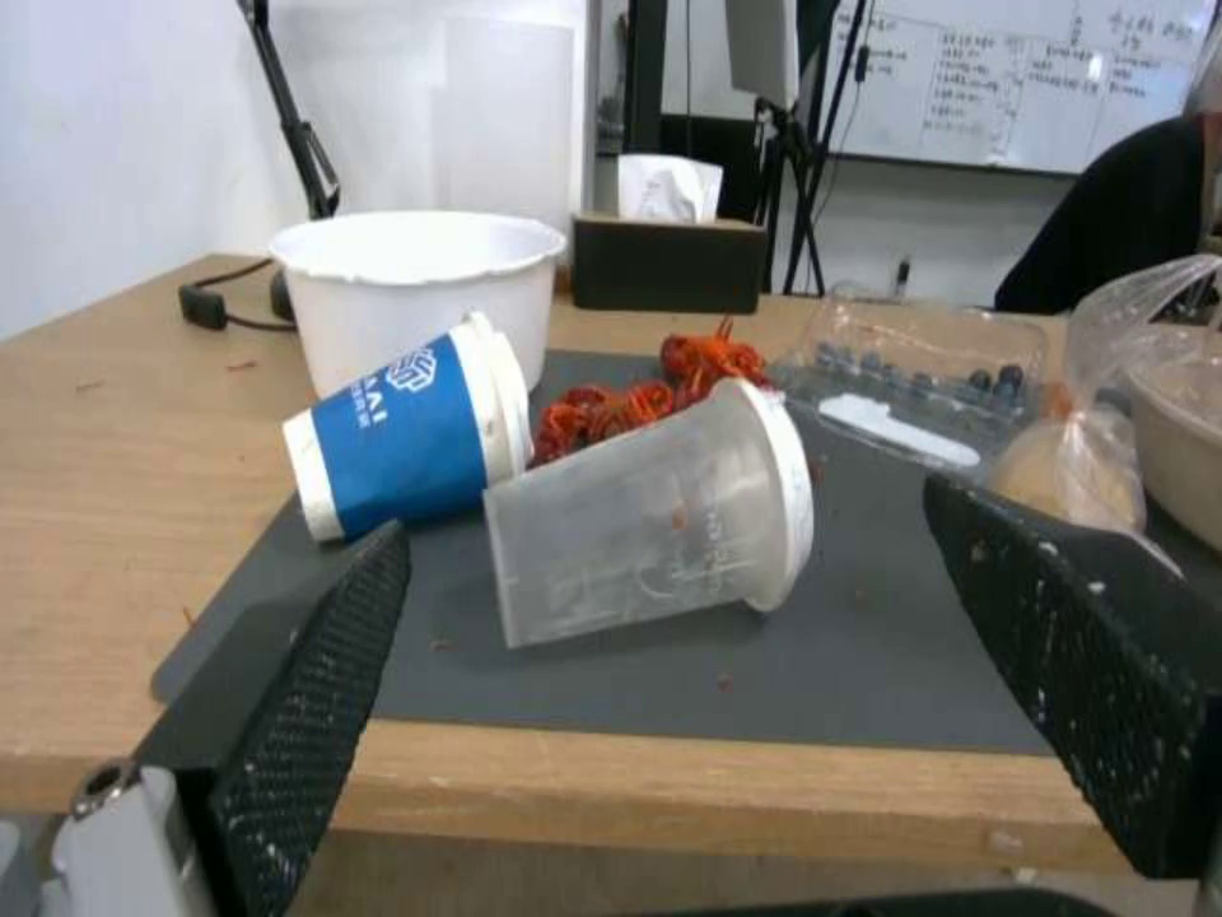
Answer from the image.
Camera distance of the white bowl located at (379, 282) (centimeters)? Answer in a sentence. The z-distance from the camera to the white bowl located at (379, 282) is 41 cm.
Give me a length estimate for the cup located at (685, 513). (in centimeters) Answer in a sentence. Along its longest axis, the cup located at (685, 513) measures 15 cm.
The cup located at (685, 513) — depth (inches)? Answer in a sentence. The range from the camera to the cup located at (685, 513) is 11 in.
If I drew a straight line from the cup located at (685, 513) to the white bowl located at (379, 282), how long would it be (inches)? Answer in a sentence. The vector from the cup located at (685, 513) to the white bowl located at (379, 282) has a length of 10 in.
